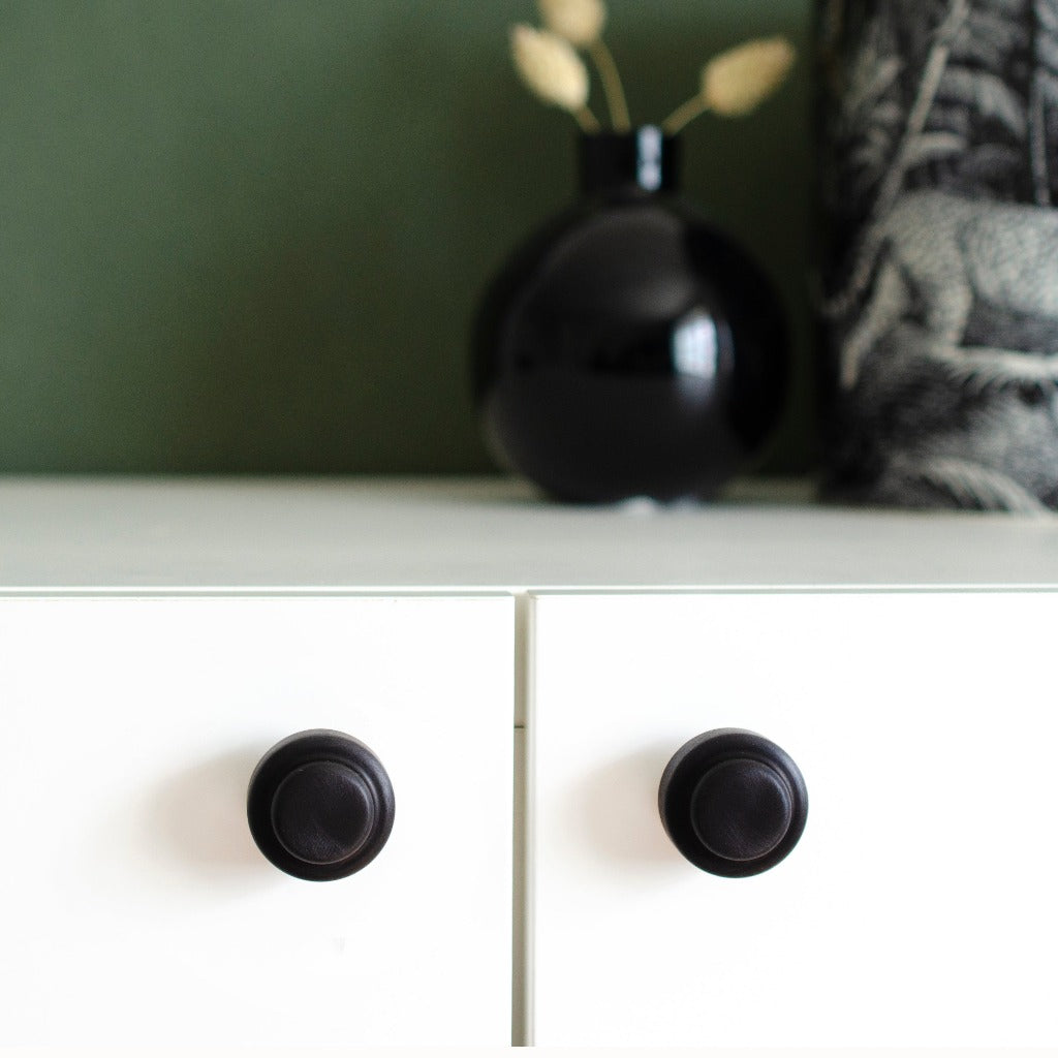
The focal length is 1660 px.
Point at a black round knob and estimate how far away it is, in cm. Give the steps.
Location: (319, 805)
Edge pixels: (308, 732), (333, 879)
Span in the image = √((333 − 308)² + (879 − 732)²) = 149 px
Real span ≈ 3.3 cm
Distance = focal length × real span / span in the image = 1660 × 3.3 / 149 = 36.8 cm
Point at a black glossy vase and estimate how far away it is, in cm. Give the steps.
Location: (629, 342)
Edge pixels: (623, 497), (640, 129)
Span in the image = √((640 − 623)² + (497 − 129)²) = 368 px
Real span ≈ 12.8 cm
Distance = focal length × real span / span in the image = 1660 × 12.8 / 368 = 57.7 cm
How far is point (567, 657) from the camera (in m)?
0.38
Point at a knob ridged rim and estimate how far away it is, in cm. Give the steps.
Location: (309, 756)
Edge pixels: (313, 729), (323, 880)
Span in the image = √((323 − 313)² + (880 − 729)²) = 151 px
Real span ≈ 3.4 cm
Distance = focal length × real span / span in the image = 1660 × 3.4 / 151 = 37.4 cm
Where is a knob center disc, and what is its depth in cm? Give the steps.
Location: (322, 812)
Edge pixels: (279, 842), (367, 783)
Span in the image = √((367 − 279)² + (842 − 783)²) = 106 px
Real span ≈ 2.3 cm
Distance = focal length × real span / span in the image = 1660 × 2.3 / 106 = 36.0 cm
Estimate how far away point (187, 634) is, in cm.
37.8
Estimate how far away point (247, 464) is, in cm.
76.6
